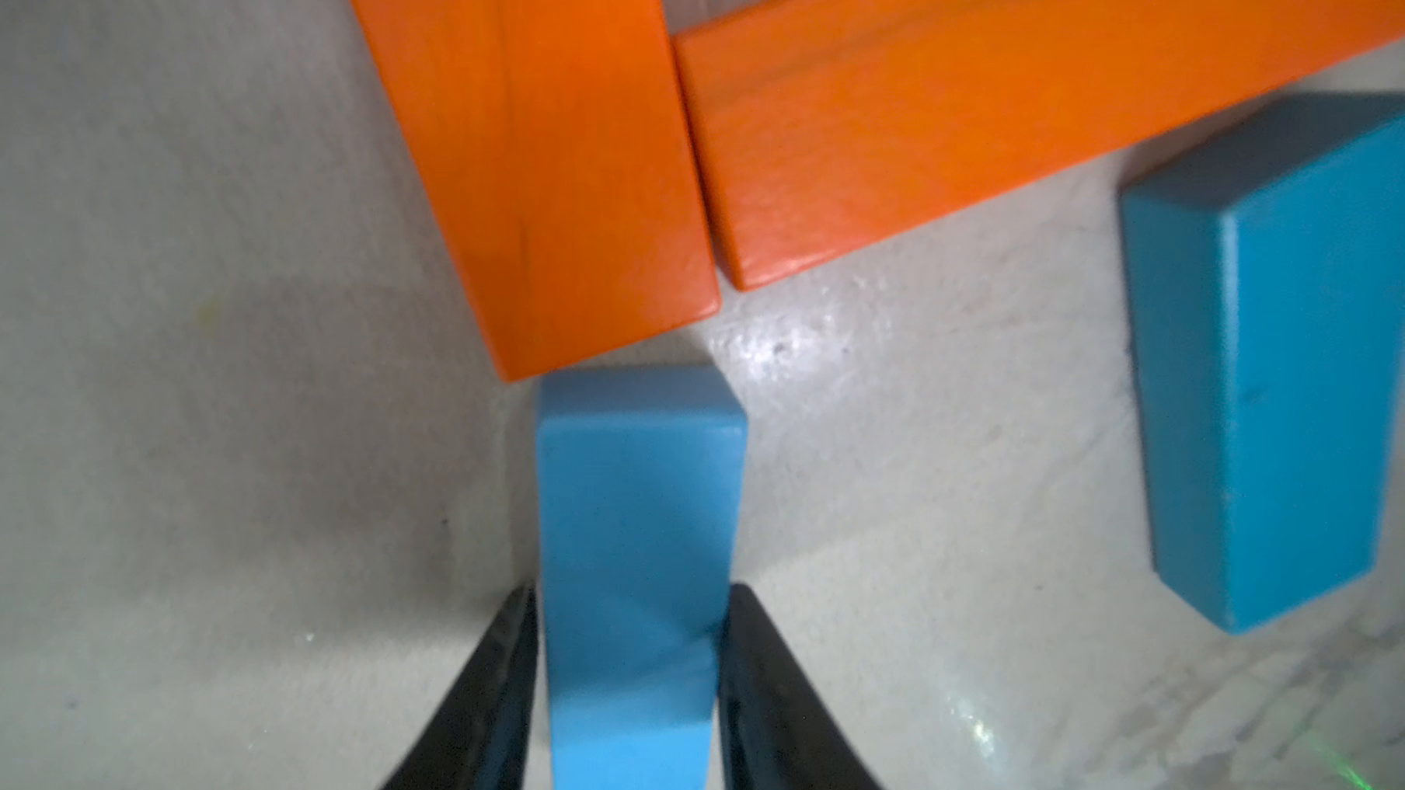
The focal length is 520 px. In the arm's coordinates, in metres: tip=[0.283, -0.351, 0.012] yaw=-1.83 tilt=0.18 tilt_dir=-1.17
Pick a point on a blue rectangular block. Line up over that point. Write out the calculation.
Blue rectangular block: at (640, 437)
Going straight down, the gripper lands at: (643, 612)
Error right in the image ≈ -0.002 m
Error up in the image ≈ 0.041 m
Image right, in the arm's axes = (cos(yaw), sin(yaw)) = (cos(-1.83), sin(-1.83)) = (-0.256, -0.967)
Image up, in the arm's axes = (-sin(yaw), cos(yaw)) = (0.967, -0.256)
Move = error right * image right + error up * image up = -0.002 * (-0.256, -0.967) + 0.041 * (0.967, -0.256) = (0.040, -0.009) m
New position = tip + move = (0.283, -0.351) + (0.040, -0.009) = (0.323, -0.360) m
Length of the move = sqrt(0.040^2 + (-0.009)^2) = 0.041 m
Lined up already (within 0.02 m)? 0.041 >= 0.02, so no
